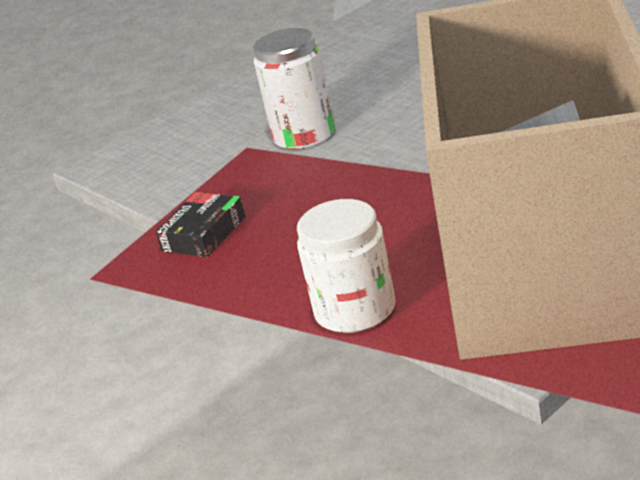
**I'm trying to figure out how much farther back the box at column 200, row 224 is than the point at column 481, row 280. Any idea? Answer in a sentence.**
How much farther the box at column 200, row 224 is than the point at column 481, row 280 from the camera: 1.0 feet.

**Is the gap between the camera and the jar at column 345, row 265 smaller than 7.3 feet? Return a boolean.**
true

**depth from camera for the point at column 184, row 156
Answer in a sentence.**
The depth of the point at column 184, row 156 is 5.0 feet.

